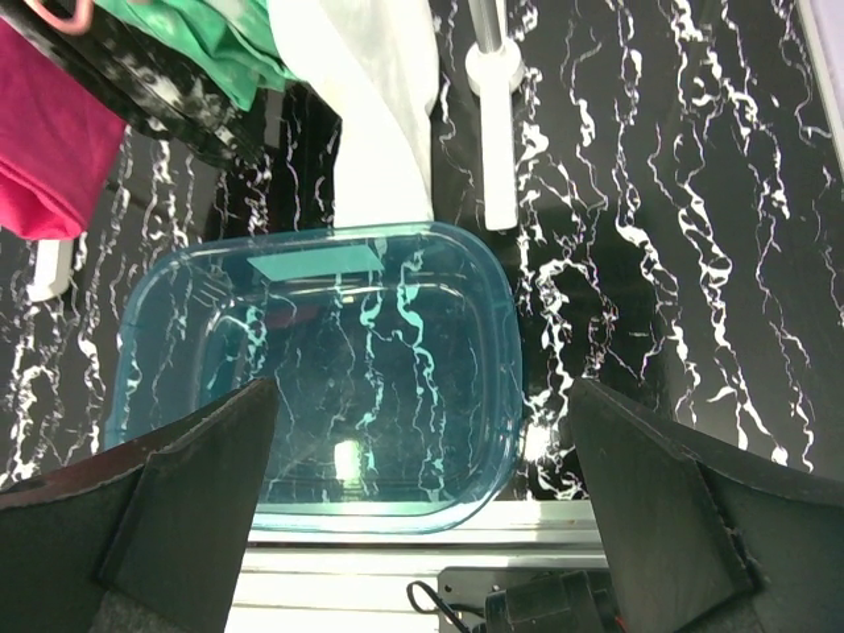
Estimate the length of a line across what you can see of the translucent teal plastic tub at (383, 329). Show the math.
Physical size ~ 24.9 cm
Opposite edges: (313, 231), (313, 530)
Apparent size = 530 - 231 = 299 px
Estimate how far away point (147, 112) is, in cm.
40.7
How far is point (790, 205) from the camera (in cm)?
45.1
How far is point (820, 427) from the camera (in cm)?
40.6
